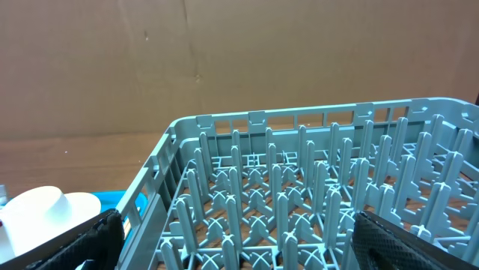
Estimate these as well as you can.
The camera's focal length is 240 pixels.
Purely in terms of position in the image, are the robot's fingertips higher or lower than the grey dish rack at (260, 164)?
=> lower
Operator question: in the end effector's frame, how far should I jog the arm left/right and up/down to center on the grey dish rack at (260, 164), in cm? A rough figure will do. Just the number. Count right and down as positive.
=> (4, 17)
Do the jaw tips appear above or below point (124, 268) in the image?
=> above
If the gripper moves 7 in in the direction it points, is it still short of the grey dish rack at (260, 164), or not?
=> yes
